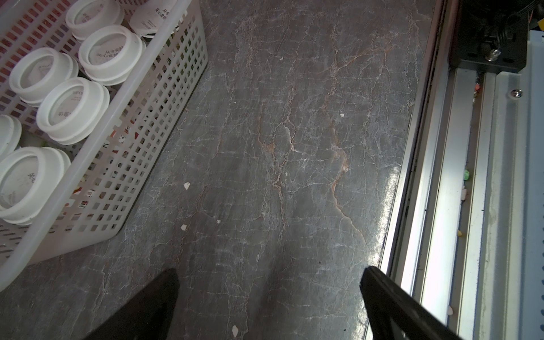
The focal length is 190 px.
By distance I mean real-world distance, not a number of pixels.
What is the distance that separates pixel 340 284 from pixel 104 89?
30.4 cm

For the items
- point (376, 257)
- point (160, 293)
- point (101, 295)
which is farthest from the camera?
point (101, 295)

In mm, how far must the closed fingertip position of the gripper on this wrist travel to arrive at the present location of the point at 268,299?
121

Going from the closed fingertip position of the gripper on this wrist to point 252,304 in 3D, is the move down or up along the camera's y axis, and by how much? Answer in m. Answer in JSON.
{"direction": "down", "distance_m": 0.078}

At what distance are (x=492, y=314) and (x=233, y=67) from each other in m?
0.386

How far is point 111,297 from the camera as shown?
0.215 m

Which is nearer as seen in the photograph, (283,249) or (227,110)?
(283,249)

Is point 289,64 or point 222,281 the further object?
point 289,64

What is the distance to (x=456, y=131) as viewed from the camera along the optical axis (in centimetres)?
21.7

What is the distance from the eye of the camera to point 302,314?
0.603ft

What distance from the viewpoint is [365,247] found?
19.4cm

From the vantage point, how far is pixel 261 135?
0.252 metres

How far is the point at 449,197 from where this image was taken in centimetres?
19.7

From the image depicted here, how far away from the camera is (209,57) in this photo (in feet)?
1.023

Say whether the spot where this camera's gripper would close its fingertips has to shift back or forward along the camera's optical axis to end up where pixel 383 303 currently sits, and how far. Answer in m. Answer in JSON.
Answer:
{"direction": "back", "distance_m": 0.017}

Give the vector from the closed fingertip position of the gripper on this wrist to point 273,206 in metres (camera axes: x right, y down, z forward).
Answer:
(0.004, -0.009, 0.125)

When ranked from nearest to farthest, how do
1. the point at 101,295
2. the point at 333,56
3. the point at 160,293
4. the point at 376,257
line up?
the point at 160,293 < the point at 376,257 < the point at 101,295 < the point at 333,56

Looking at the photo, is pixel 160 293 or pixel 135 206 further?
pixel 135 206

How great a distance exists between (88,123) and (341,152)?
0.899ft

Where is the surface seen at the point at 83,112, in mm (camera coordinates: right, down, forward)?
(-185, -52, 189)

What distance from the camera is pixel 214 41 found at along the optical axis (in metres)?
0.322

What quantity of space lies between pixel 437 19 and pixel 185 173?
0.402 metres

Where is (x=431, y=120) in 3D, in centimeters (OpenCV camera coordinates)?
(19.2, -5.4, 22.6)

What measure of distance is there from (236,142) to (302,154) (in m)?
0.088

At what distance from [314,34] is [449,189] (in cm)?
26.3

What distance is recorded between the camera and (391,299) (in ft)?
0.241

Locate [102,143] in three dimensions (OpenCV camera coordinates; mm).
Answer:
(-137, -19, 156)
